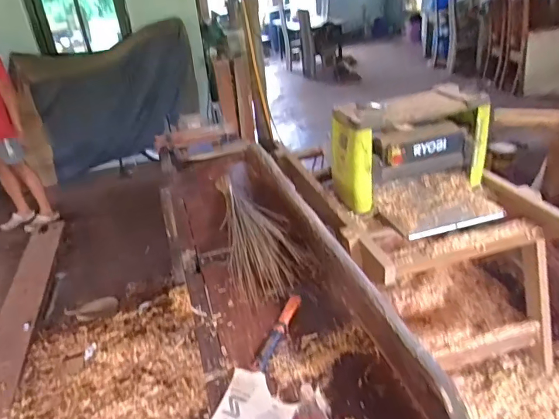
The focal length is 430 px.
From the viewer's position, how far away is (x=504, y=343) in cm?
172.6

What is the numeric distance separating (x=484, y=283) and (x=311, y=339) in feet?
5.384

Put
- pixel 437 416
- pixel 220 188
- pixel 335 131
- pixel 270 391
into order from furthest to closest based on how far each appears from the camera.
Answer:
pixel 220 188 → pixel 335 131 → pixel 270 391 → pixel 437 416

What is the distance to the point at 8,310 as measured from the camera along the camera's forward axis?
2398 mm

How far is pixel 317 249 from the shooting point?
1.327 meters

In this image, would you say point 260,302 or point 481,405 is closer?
point 260,302

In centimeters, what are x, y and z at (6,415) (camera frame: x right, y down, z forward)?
(-113.1, 85.3, 175.3)

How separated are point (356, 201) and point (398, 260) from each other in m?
0.305

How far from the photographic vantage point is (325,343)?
42.23 inches

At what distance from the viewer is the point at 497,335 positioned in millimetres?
1730

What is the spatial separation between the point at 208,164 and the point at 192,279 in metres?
1.011

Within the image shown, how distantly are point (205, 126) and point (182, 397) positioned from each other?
1301mm

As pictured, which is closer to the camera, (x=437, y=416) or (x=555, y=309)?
(x=437, y=416)

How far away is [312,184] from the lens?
6.363 ft

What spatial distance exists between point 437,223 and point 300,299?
0.674 metres

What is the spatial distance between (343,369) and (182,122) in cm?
169.8

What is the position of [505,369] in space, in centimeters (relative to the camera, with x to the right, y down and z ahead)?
(91.4, 64.9, 180.1)

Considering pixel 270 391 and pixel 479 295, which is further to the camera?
pixel 479 295

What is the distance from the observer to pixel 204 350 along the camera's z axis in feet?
3.513

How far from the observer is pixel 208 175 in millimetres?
2156

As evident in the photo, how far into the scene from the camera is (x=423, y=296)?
2.136 m

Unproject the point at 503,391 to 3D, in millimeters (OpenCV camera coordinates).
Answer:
(870, 708, 1731)

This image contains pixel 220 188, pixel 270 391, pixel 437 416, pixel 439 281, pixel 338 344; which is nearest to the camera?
pixel 437 416
